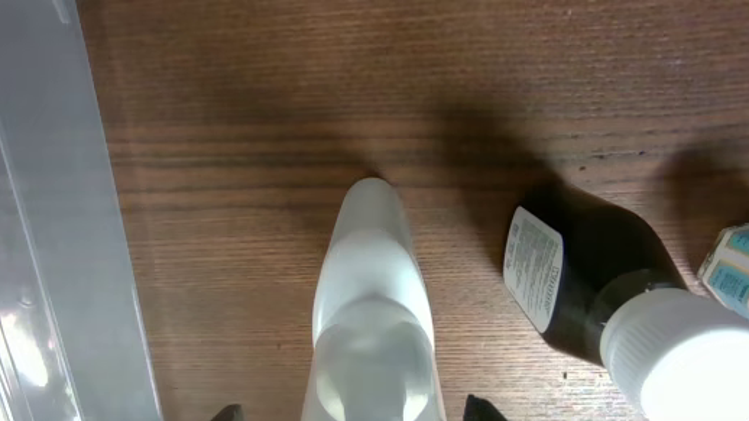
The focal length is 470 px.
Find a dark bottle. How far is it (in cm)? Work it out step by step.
Position in the image: (615, 311)
Edge pixels: (590, 360), (676, 269)
Apparent size = √((676 − 590)² + (360 − 269)²) = 125 px
Real size ≈ 3.3 cm
Distance from the camera = focal length × real size / apparent size = 470 × 3.3 / 125 = 12.4 cm
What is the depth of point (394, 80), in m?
0.190
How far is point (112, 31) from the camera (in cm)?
19.2
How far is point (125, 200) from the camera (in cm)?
21.5
